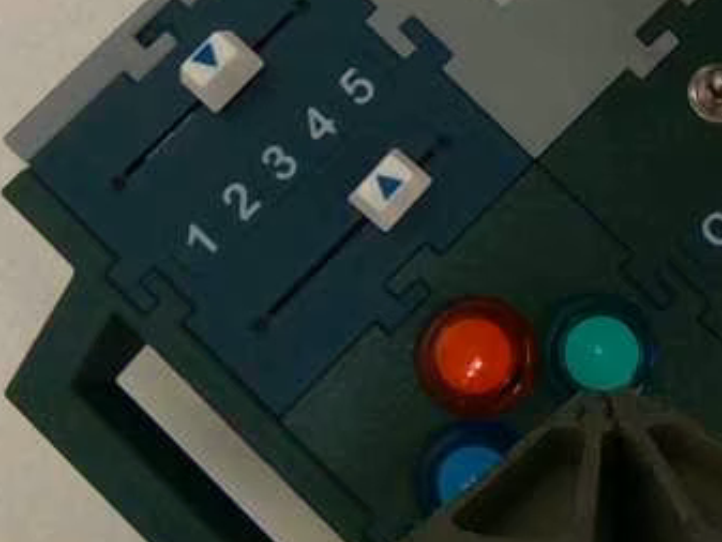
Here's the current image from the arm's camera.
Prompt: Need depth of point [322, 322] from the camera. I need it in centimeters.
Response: Approximately 25.6 centimeters.

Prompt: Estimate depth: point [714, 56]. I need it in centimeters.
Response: Approximately 24.3 centimeters.

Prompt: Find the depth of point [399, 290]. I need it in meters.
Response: Approximately 0.254 meters.

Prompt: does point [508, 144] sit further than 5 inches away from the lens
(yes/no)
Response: Yes.

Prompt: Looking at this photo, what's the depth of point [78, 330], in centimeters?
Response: Approximately 26.8 centimeters.

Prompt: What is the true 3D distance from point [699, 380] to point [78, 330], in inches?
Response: Approximately 6.6 inches.

